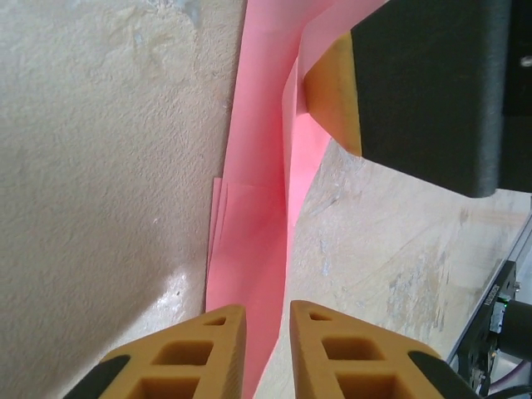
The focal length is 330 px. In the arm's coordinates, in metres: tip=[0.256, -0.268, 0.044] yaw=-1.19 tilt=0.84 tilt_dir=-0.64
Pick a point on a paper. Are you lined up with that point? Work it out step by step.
Paper: at (276, 145)
Where the gripper would land if lowered vertically: (208, 289)
Offset right in the picture: about 0.031 m
Offset up in the picture: about 0.053 m
Picture right, in the arm's axes = (cos(yaw), sin(yaw)) = (cos(-1.19), sin(-1.19)) = (0.372, -0.928)
Picture up, in the arm's axes = (-sin(yaw), cos(yaw)) = (0.928, 0.372)
Move = offset right * picture right + offset up * picture up = 0.031 * (0.372, -0.928) + 0.053 * (0.928, 0.372) = (0.061, -0.009) m
New position = tip + move = (0.256, -0.268) + (0.061, -0.009) = (0.317, -0.277) m
Length of the move = sqrt(0.061^2 + (-0.009)^2) = 0.062 m
Lined up (within 0.02 m)? 0.062 >= 0.02, so no
